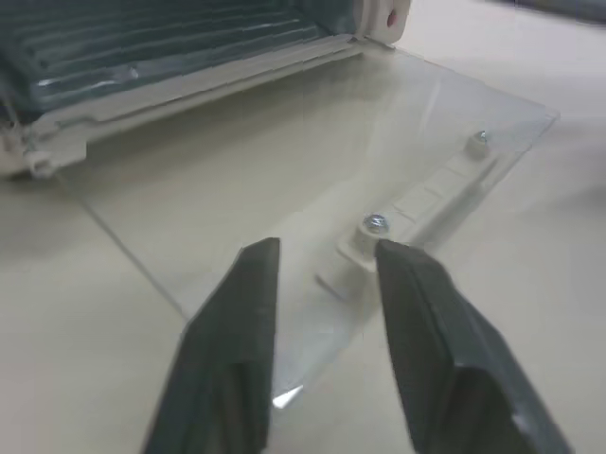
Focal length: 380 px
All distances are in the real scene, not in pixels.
point-to-point distance the spot at (496, 217)–the spot at (79, 154): 19.8 centimetres
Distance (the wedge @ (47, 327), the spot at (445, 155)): Not visible
pixel of the white bar handle: (416, 214)
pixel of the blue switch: Blue switch not found
